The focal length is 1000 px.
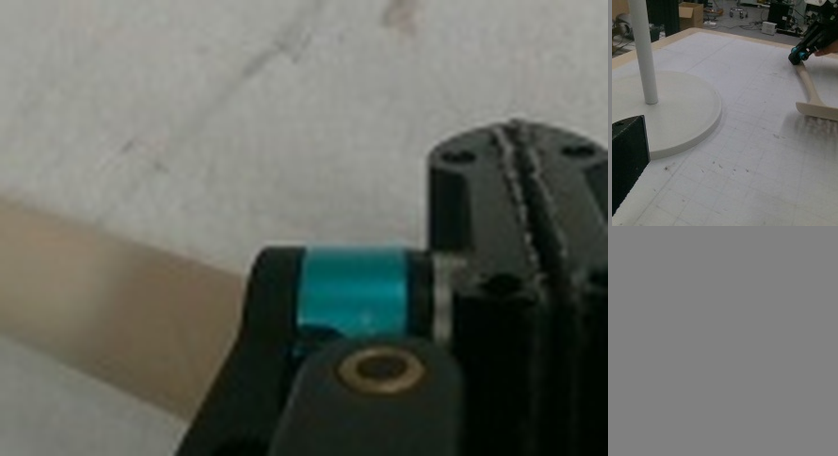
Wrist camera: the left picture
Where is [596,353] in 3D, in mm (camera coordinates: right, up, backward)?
(22, -10, -75)

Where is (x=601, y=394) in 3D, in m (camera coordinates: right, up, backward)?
(0.023, -0.013, -0.075)

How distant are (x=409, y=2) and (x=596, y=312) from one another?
0.073 meters

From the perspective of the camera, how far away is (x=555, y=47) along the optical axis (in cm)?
13.0

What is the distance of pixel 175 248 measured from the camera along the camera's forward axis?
0.128 metres

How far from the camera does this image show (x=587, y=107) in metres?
0.127

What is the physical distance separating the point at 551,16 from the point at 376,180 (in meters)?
0.034

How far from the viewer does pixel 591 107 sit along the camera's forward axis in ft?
0.415

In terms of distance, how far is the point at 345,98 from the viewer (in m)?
0.132

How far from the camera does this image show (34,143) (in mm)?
136

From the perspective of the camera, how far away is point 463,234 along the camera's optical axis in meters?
0.091

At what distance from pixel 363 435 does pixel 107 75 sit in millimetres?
88

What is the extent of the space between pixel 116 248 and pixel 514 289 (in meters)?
0.064

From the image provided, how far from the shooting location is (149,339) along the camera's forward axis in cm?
10.8

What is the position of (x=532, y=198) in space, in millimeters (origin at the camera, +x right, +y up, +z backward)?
(21, 3, -89)

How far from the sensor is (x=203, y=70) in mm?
137

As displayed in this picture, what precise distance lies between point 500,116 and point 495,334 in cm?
5.7
